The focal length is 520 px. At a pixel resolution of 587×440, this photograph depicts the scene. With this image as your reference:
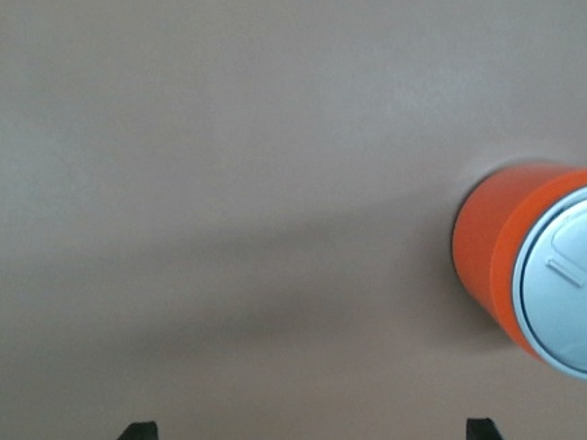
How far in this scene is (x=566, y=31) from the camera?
1.810 feet

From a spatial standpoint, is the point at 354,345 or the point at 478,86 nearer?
the point at 478,86

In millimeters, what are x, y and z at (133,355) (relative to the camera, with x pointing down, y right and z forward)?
(168, -195, 658)

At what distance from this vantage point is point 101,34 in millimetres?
614

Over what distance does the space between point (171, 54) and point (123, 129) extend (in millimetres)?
103

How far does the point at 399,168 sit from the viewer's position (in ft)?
1.943

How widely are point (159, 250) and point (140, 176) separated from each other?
0.293 ft

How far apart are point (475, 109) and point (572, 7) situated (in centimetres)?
15.1

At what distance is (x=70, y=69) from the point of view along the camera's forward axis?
62.3cm

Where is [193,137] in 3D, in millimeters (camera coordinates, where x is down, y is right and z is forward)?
(-94, -113, 616)

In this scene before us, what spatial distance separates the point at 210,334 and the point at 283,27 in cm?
36.8

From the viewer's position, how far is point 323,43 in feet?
1.920

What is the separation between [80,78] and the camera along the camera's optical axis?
0.623 metres

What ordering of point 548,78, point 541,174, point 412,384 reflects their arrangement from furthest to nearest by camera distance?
point 412,384 → point 548,78 → point 541,174

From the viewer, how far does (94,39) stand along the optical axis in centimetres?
61.5

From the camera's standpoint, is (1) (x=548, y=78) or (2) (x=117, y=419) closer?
(1) (x=548, y=78)

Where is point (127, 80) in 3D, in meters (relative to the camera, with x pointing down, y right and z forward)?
(-0.158, -0.186, 0.616)

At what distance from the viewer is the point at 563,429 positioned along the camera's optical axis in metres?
0.606

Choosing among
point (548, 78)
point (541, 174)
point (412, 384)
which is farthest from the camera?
point (412, 384)

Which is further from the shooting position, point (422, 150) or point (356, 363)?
point (356, 363)

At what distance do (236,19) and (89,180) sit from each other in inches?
9.93

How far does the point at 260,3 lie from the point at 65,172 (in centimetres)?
29.9

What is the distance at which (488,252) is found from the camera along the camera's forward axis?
17.48 inches
